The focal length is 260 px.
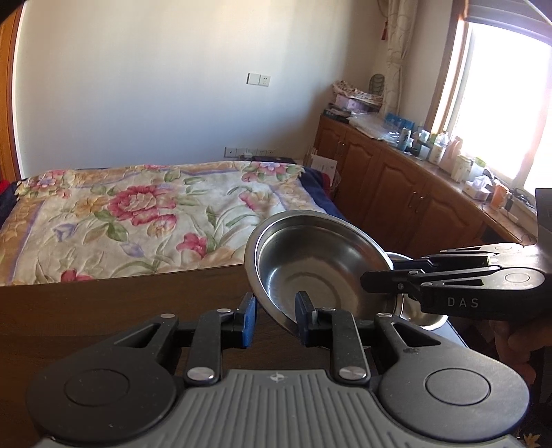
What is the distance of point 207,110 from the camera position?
5.306 ft

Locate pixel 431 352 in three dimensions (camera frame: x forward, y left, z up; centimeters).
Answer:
(6.3, -4.7, -3.5)

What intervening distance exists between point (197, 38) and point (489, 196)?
2006mm

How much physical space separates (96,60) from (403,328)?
198.5cm

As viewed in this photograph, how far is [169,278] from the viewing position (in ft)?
0.905

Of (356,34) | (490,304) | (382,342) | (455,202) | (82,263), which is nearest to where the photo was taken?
(382,342)

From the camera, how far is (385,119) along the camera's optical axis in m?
1.617

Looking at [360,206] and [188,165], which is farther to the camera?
[360,206]

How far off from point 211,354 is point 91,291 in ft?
0.825

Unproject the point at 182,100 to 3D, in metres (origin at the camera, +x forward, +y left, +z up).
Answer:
(1.505, 0.666, 0.961)

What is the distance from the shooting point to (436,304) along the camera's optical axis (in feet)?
0.446

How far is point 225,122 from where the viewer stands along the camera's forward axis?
1729mm

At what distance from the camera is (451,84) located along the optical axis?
1.227 m

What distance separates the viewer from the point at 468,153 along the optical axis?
114.2cm

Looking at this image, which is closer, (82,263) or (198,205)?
(82,263)

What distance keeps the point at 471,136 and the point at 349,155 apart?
2.993ft

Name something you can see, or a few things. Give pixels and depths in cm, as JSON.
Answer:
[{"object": "steel bowl", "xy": [317, 272], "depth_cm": 21.3}, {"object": "floral quilt", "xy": [137, 214], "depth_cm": 77.7}]

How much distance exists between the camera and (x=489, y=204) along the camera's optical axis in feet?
3.228
